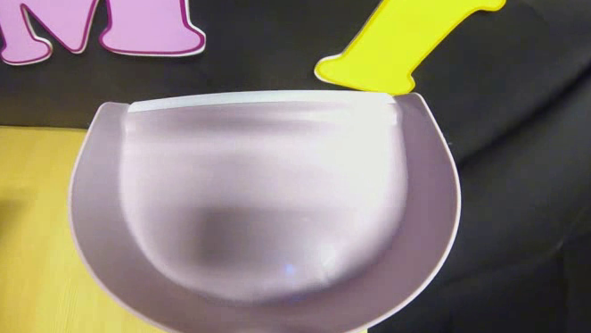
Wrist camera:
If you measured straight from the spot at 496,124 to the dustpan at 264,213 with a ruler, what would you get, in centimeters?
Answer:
56.1 centimeters.
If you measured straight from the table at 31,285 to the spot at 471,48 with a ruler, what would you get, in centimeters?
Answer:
88.0 centimeters.
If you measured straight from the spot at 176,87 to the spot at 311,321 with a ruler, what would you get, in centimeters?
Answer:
44.1 centimeters.
